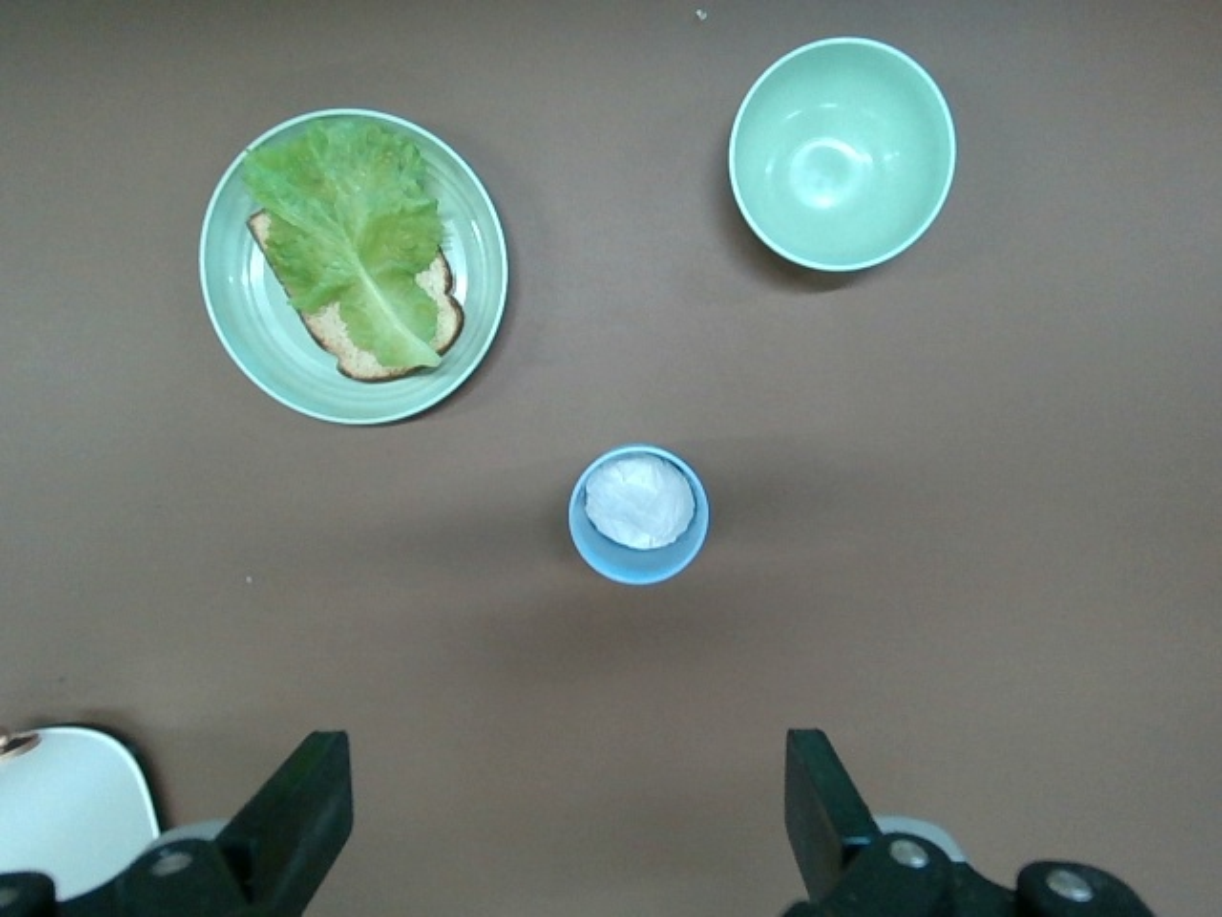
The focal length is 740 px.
[request] Which way in the image, up or down, should the robot move the white-filled blue cup at x=625, y=564 to put it at the green plate at x=256, y=323?
[reply] up
[request] In the image, to move the green bowl at x=842, y=134 to the green plate at x=256, y=323, is the direction down or up?
[reply] down
[request] Find the green bowl at x=842, y=134 in the image. Is the green plate at x=256, y=323 to the right or left of it?
[reply] left
[request] Would a person carrying the green plate at x=256, y=323 over to the white-filled blue cup at x=625, y=564 have to move it toward the right or the left side of the photo?
[reply] right
[request] Is the green bowl at x=842, y=134 less than 80 mm wide?
[reply] no
